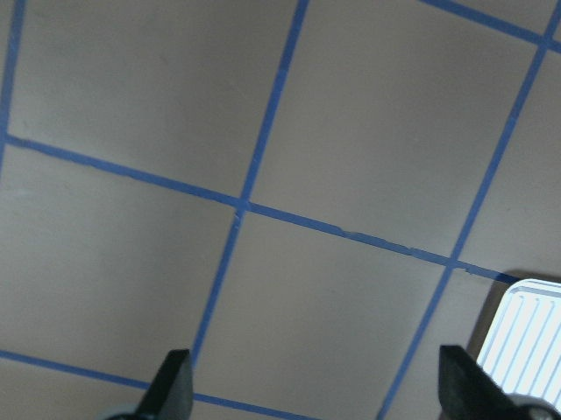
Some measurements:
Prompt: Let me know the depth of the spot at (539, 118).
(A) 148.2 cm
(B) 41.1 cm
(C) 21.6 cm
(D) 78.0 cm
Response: B

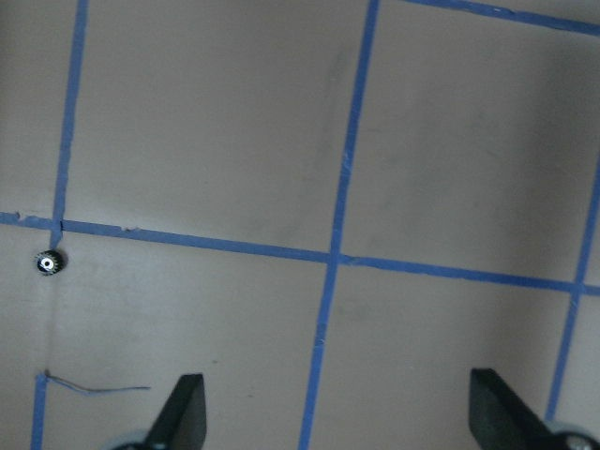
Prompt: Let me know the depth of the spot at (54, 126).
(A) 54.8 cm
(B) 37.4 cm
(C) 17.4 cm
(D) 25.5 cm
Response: B

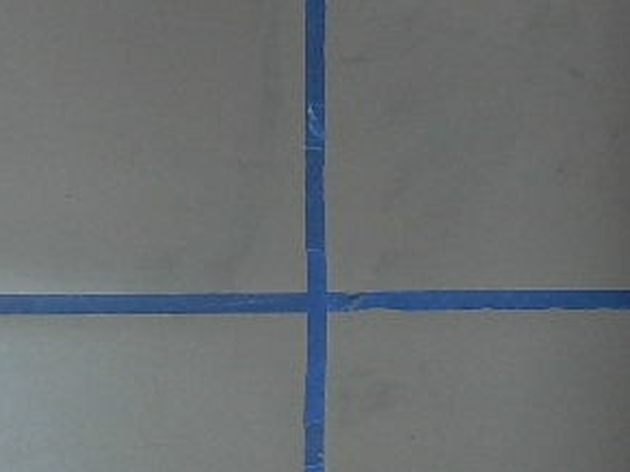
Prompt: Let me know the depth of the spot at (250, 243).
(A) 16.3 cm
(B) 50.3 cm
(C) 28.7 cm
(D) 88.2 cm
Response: B

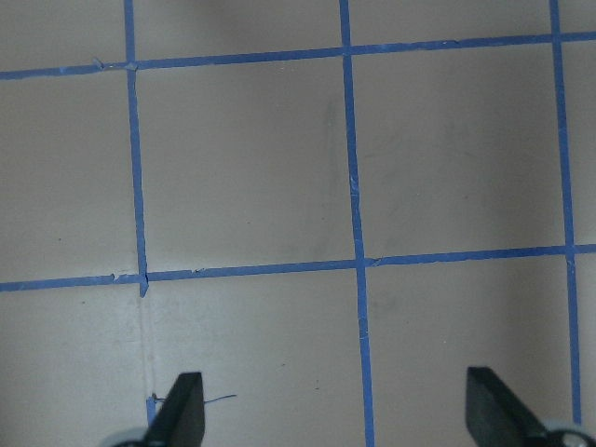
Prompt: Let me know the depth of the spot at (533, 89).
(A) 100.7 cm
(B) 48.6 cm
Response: B

